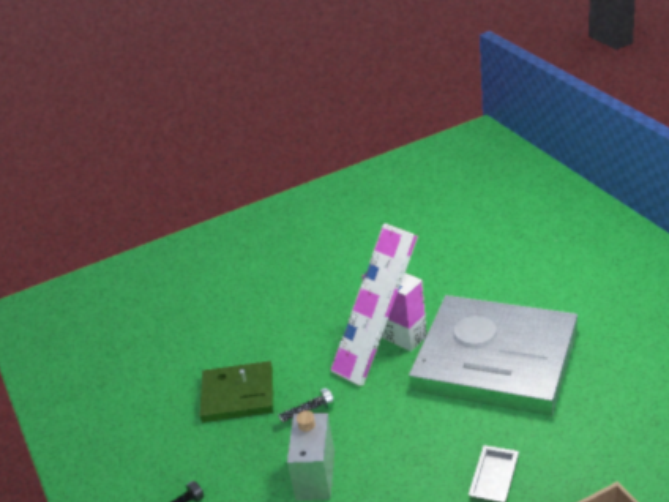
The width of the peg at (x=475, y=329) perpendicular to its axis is 5.0 cm.
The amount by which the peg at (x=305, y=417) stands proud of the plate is 1.2 cm.
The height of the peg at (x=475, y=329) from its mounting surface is 0.7 cm.
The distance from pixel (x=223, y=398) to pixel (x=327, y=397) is 12.7 cm.
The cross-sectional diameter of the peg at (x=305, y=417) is 1.9 cm.
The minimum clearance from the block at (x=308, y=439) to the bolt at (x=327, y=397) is 4.4 cm.
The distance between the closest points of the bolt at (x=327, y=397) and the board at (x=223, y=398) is 1.8 cm.
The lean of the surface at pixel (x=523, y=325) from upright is 90°.
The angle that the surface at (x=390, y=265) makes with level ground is 49°.
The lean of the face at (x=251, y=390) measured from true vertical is 88°.
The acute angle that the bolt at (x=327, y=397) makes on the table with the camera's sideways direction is 26°.
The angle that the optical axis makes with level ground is 36°.
